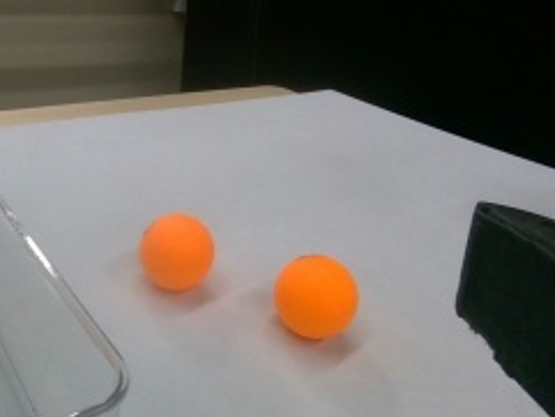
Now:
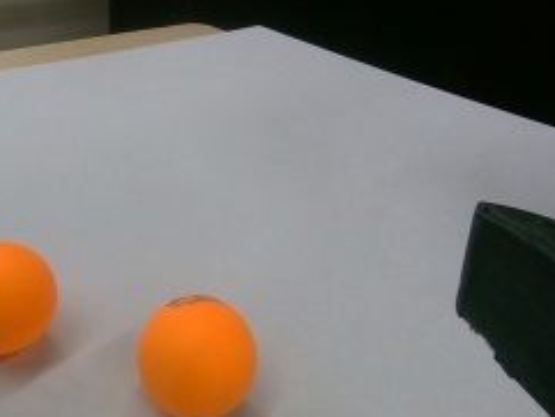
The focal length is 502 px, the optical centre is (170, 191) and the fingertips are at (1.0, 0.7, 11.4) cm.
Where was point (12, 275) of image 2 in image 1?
[187, 235]
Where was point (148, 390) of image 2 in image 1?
[282, 315]
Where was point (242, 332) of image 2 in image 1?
[349, 280]
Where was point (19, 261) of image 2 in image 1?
[190, 226]
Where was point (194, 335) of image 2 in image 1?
[315, 277]
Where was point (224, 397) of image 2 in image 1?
[335, 321]
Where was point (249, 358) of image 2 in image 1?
[353, 297]
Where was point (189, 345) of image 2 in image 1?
[312, 283]
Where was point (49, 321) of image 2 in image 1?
[208, 271]
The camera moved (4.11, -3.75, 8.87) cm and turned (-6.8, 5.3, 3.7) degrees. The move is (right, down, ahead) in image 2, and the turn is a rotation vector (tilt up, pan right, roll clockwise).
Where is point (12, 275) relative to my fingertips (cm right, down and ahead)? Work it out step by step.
Same point in image 1: (187, 235)
Lens distortion: small
Corrected for the turn = (187, 235) rotated by (6.8, -5.3, -3.7) degrees = (141, 176)
Parallax in x = 141 - 12 = 129 px
Pixels from centre = 141 - 170 = -29 px
Depth = (focal length * move right - pixels from centre * move ahead) / parallax = (502 * 4.11 - (-29) * 8.87) / 129 = (2063.22 - (-257.23)) / 129 = 2320.45 / 129 = 18.0 cm
Right of the camera = (x - centre x) * depth / focal length = (12 - 170) * 18.0 / 502 = -5.7 cm
Down from the camera = (y - centre y) * depth / focal length = (275 - 191) * 18.0 / 502 = 3.0 cm
Offset = (right, down, depth) - fingertips = (-5.7, 3.0, 18.0) - (1.0, 0.7, 11.4) = (-6.7, 2.3, 6.6) cm
Would closing now pinch that exact spot? no
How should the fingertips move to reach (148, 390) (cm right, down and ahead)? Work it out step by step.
Same point in image 1: (282, 315)
Lens distortion: small
Corrected for the turn = (282, 315) rotated by (6.8, -5.3, -3.7) degrees = (238, 246)
Parallax in y = 246 - 390 = -144 px
Pixels from centre = 246 - 191 = 55 px
Depth = (focal length * move down - pixels from centre * move ahead) / parallax = (502 * (-3.75) - 55 * 8.87) / (-144) = (-1882.5 - 487.85) / (-144) = -2370.35 / (-144) = 16.5 cm
Right of the camera = (x - centre x) * depth / focal length = (148 - 170) * 16.5 / 502 = -0.7 cm
Down from the camera = (y - centre y) * depth / focal length = (390 - 191) * 16.5 / 502 = 6.5 cm
Offset = (right, down, depth) - fingertips = (-0.7, 6.5, 16.5) - (1.0, 0.7, 11.4) = (-1.7, 5.8, 5.1) cm
Would closing now pinch that exact spot? no
